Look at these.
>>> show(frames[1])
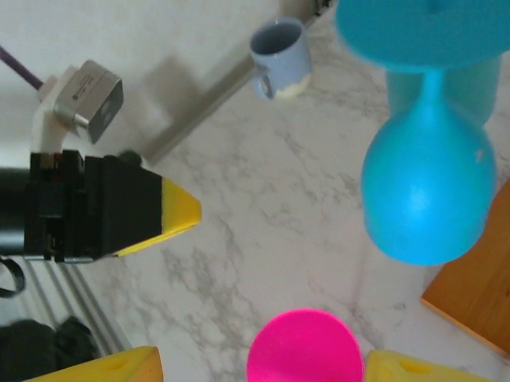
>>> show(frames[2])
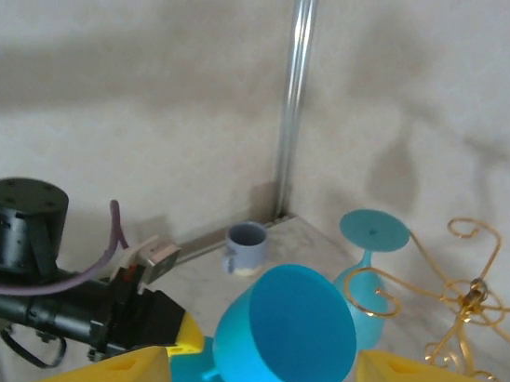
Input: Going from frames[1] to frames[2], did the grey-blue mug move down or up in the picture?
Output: down
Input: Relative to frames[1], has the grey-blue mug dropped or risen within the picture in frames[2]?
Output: dropped
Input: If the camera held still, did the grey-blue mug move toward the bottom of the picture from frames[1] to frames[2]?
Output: yes
